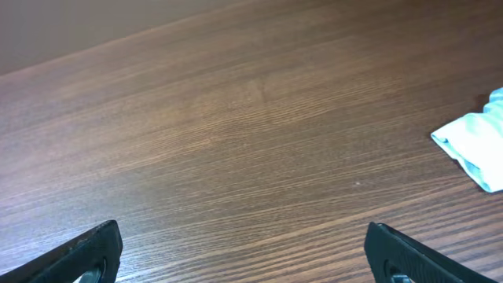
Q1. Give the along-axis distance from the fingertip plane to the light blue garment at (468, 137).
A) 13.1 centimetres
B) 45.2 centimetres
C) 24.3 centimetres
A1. A)

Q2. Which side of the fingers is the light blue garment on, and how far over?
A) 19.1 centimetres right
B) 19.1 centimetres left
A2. A)

